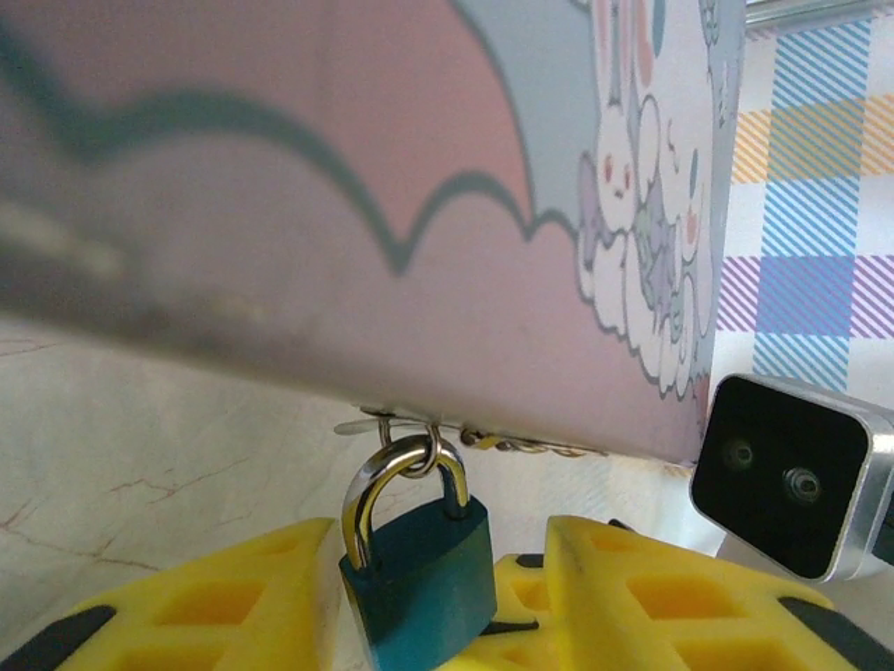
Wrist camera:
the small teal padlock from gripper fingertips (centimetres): 1.1
